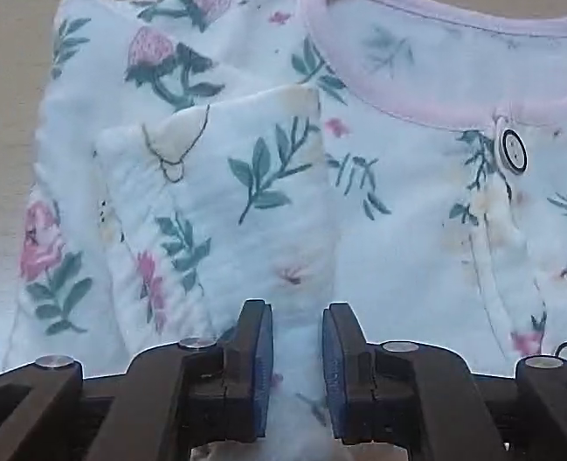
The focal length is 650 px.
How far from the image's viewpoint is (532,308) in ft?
0.636

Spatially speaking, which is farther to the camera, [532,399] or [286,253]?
[286,253]

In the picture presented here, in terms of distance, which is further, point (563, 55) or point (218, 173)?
point (563, 55)

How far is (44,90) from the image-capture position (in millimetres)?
194

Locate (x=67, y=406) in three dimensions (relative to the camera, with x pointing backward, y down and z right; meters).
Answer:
(-0.089, 0.026, -0.031)

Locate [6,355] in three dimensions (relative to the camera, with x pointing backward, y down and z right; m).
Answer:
(-0.158, 0.034, -0.072)

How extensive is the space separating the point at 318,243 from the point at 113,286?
5.4 centimetres

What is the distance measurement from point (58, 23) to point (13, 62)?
0.026 m

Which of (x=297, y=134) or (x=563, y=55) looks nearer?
(x=297, y=134)

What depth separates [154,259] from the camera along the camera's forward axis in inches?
6.35

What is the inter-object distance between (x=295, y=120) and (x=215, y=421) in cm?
9.4

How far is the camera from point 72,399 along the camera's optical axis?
3.59 inches

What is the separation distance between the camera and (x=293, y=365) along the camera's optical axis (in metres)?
0.153

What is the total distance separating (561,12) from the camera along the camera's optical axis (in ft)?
0.860

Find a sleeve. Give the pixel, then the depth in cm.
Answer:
(223,220), 16.6 cm

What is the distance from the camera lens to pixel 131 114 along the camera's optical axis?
0.174 metres

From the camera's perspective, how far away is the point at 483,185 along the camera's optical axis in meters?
0.208

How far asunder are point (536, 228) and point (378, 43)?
0.086 meters
